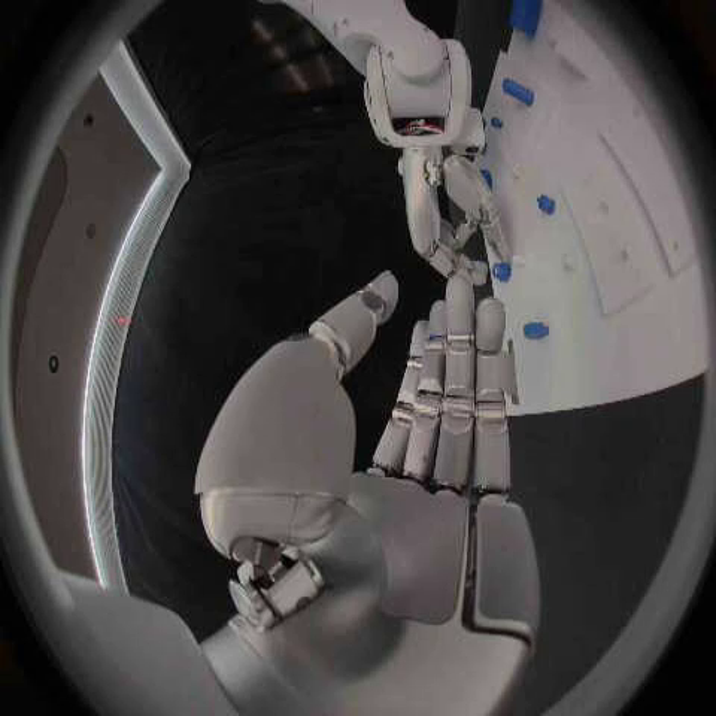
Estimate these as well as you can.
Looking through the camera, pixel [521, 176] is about 16.8 centimeters away.
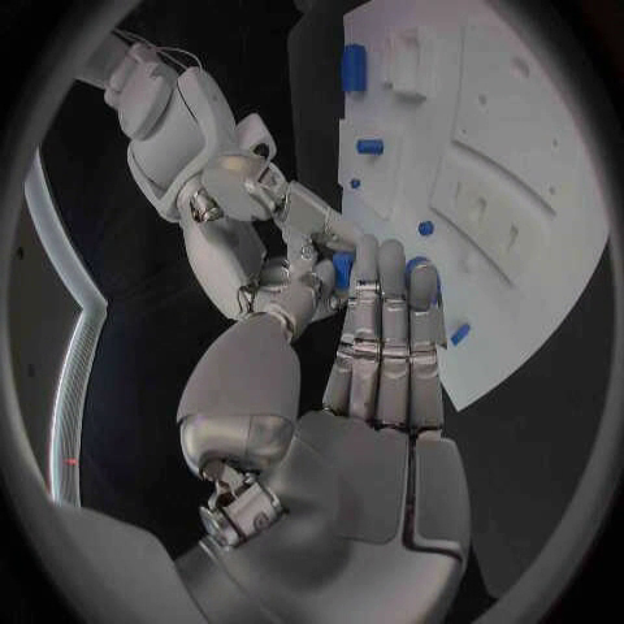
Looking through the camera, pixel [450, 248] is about 15.8 centimeters away.
